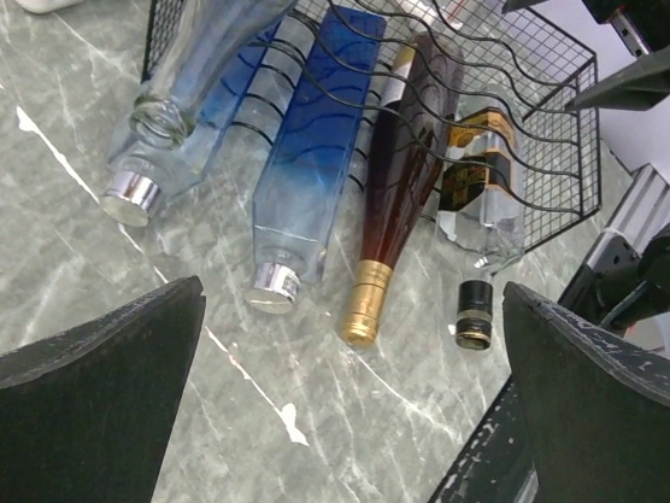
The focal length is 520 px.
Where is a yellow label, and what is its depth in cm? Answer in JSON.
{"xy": [488, 118], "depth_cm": 51.5}
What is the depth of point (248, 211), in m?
0.438
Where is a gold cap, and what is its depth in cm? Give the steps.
Position in the image: (360, 323)
Opposite edges: (355, 345), (376, 261)
Apparent span = √((376 - 355)² + (345 - 261)²) = 87 px
True span ≈ 6.6 cm
Depth = focal length · true span / apparent span = 520 · 6.6 / 87 = 39.4 cm
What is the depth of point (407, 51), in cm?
51.6
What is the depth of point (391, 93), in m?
0.492
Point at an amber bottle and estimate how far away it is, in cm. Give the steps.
Position in the image: (404, 168)
Opposite edges: (367, 182), (426, 197)
Apparent span = √((426 - 367)² + (197 - 182)²) = 61 px
True span ≈ 5.5 cm
Depth = focal length · true span / apparent span = 520 · 5.5 / 61 = 46.9 cm
